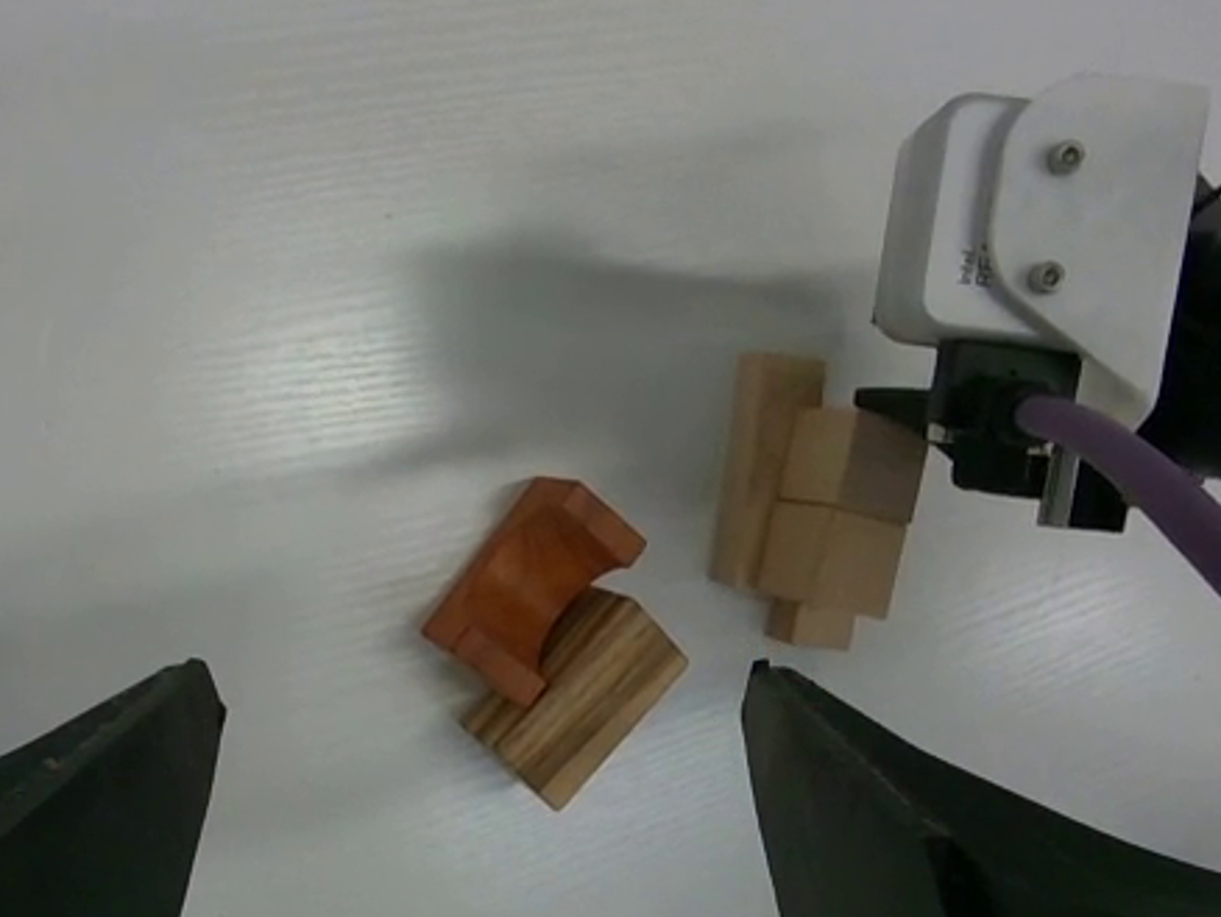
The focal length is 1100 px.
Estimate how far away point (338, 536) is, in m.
0.308
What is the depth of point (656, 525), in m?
0.347
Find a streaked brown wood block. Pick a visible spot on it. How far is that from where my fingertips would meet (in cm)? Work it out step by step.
Where the fingertips would meet: at (474, 692), depth ≈ 14.9 cm
Streaked brown wood block: at (614, 664), depth ≈ 31.4 cm
Forward = object depth − fingertip depth = 31.4 − 14.9 = 16.5 cm
Right of the fingertips ≈ 3.3 cm
Down from the fingertips ≈ 1.3 cm
Distance = √(forward² + right² + down²) = √(16.5² + 3.3² + 1.3²) = 16.9 cm
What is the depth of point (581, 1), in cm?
31.8
